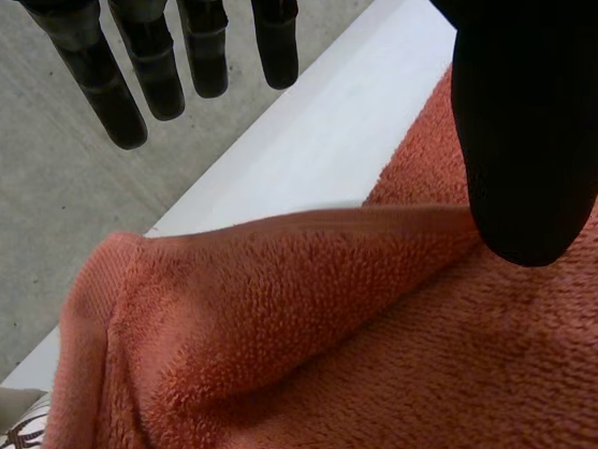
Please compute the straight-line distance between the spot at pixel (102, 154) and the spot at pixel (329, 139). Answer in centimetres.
Looks like 31.3 cm.
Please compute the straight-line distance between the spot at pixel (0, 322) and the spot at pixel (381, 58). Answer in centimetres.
Looks like 47.3 cm.
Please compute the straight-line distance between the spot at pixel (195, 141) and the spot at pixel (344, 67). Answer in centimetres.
Looks like 21.7 cm.
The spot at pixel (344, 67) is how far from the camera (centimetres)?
Depth: 47.9 cm.
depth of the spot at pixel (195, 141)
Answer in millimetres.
I'd say 559 mm.
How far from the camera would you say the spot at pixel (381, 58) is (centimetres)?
The camera is 39.3 cm from the spot at pixel (381, 58).
